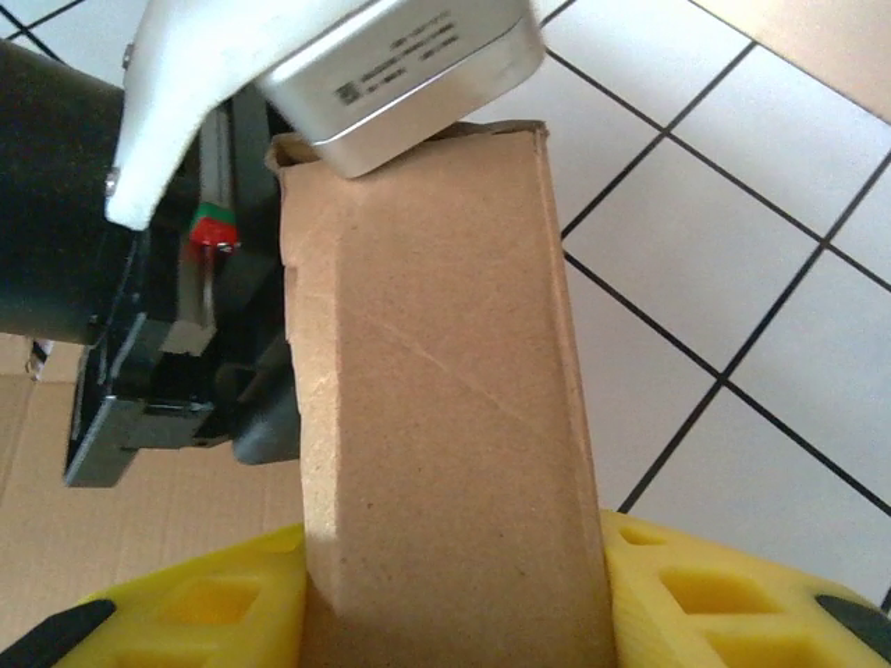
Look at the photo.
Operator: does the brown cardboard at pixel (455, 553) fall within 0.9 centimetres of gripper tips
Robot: nope
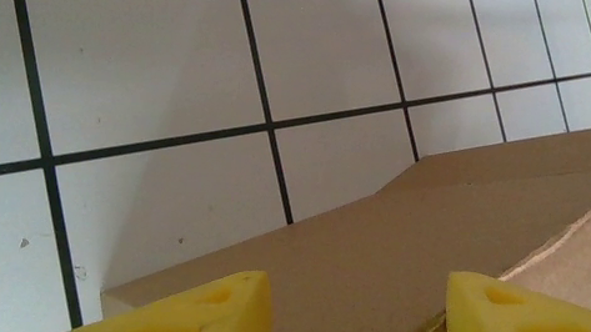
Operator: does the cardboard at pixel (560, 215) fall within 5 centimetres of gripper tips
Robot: nope
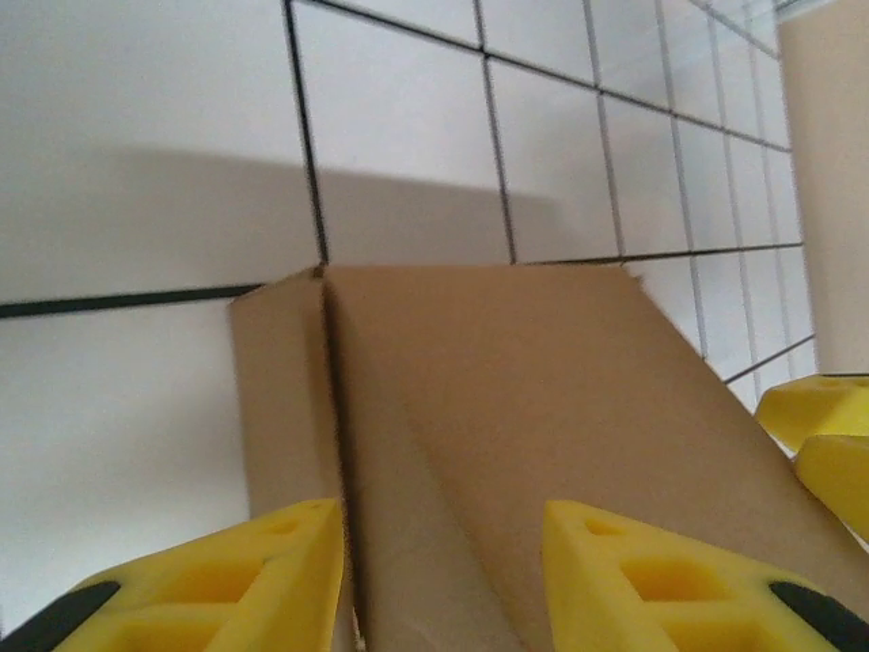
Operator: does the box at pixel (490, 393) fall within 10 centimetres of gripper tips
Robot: yep
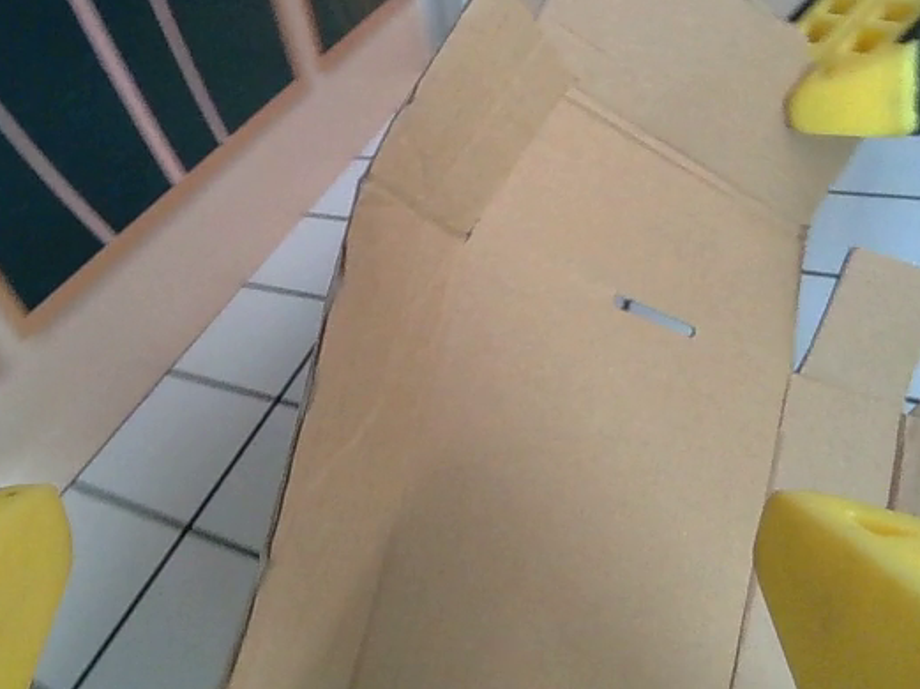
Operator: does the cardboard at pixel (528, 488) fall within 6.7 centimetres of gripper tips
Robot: nope
